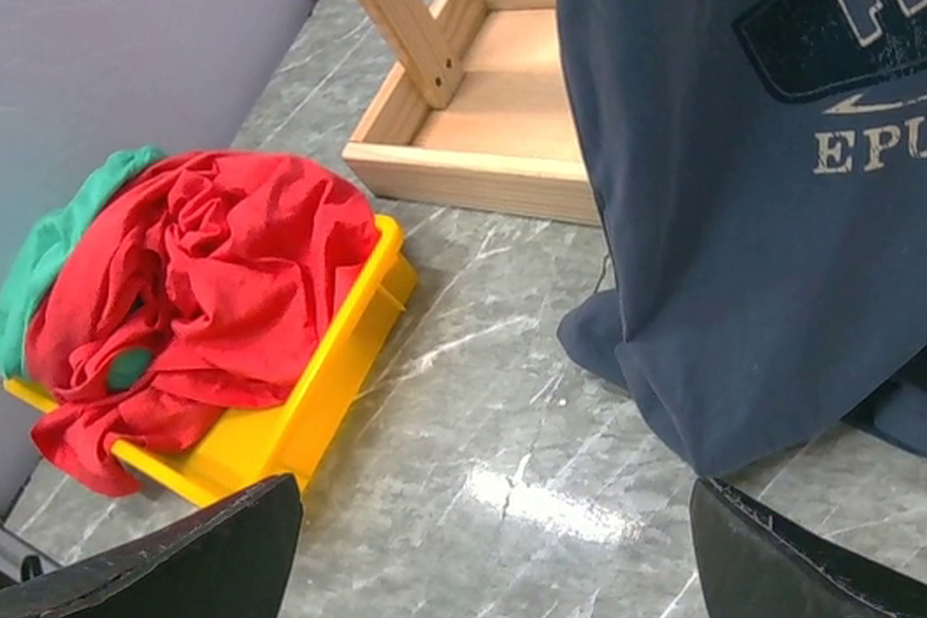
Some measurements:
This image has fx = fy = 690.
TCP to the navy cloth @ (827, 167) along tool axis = 17.3 centimeters.
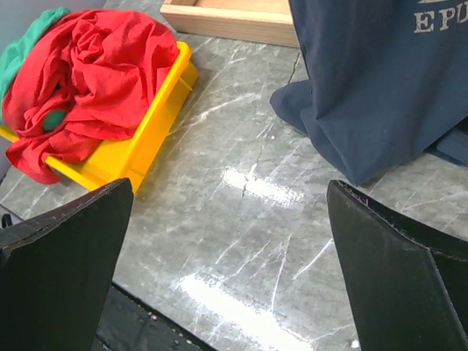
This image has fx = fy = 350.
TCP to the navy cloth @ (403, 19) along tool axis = 19.8 centimeters.
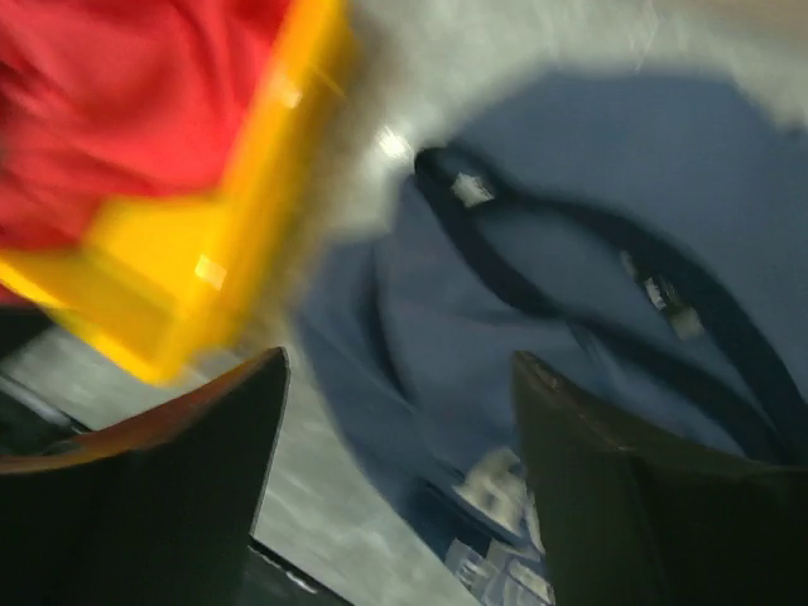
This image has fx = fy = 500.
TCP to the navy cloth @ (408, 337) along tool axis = 5.6 centimeters.
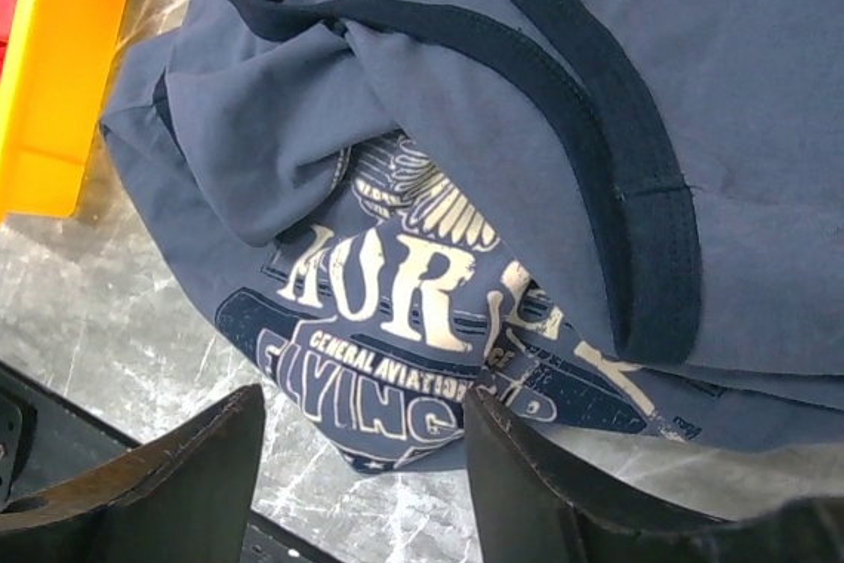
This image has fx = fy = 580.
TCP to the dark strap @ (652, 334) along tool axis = 1.5 centimeters.
